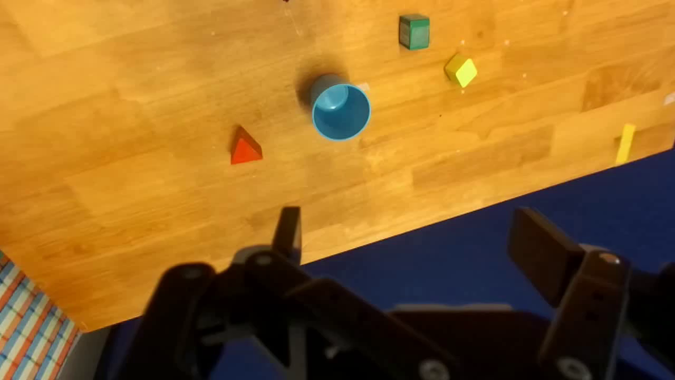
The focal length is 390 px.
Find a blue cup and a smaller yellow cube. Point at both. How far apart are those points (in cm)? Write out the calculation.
Blue cup: pixel (339, 114), depth ≈ 57.6 cm
Smaller yellow cube: pixel (461, 70), depth ≈ 56.6 cm
Difference across the image ≈ 18.8 cm
Depth difference = 57.6 - 56.6 = 1.0 cm
Distance = sqrt(difference across the image^2 + depth difference^2) = sqrt(18.8^2 + 1.0^2) = 18.8 cm
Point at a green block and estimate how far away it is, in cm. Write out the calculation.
Position in the image: (415, 32)
Edges: (398, 32), (429, 32)
Apparent size = 429 - 398 = 31 px
True size ≈ 4.2 cm
Distance = focal length * true size / apparent size = 390 * 4.2 / 31 = 52.8 cm
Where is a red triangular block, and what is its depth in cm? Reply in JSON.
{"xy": [246, 148], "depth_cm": 54.7}
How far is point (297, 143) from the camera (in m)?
0.600
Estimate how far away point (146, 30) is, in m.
0.483
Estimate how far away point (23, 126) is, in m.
0.510
